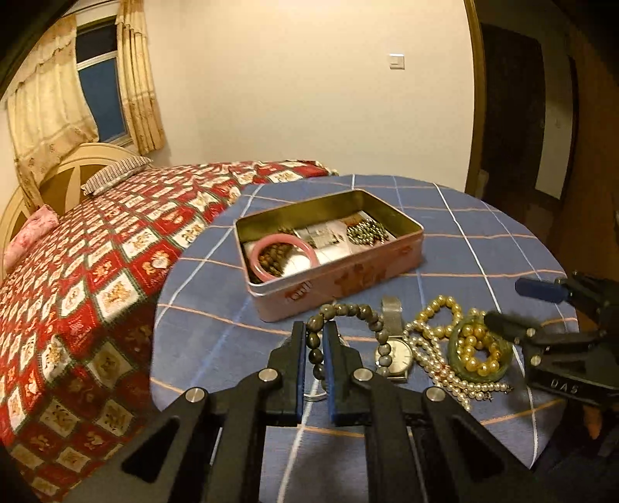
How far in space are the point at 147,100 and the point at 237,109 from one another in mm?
908

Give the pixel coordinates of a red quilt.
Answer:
(97, 263)

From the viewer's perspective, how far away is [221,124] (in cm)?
183.0

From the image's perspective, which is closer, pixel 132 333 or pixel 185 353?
pixel 185 353

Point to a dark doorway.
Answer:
(542, 116)

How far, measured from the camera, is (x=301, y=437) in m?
0.129

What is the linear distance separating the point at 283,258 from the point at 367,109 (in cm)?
134.8

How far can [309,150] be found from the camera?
1.595 meters

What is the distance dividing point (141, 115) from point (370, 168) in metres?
2.031

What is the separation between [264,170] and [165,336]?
548mm

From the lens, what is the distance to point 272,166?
0.667 m

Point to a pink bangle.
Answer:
(284, 238)

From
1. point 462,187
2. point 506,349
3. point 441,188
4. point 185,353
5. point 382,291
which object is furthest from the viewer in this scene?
point 462,187

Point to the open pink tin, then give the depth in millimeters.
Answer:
[341, 279], 230 millimeters

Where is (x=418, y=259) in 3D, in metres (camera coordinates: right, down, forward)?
(0.126, -0.009, 0.263)

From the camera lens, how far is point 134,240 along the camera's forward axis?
0.390 metres

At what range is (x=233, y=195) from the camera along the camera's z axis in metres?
0.496

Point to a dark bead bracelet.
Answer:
(350, 312)

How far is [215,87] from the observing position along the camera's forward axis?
159.0 centimetres

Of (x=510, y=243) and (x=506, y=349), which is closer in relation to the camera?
(x=506, y=349)

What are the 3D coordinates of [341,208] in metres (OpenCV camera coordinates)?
(0.045, -0.092, 0.366)

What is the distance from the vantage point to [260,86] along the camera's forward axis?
141.7 cm
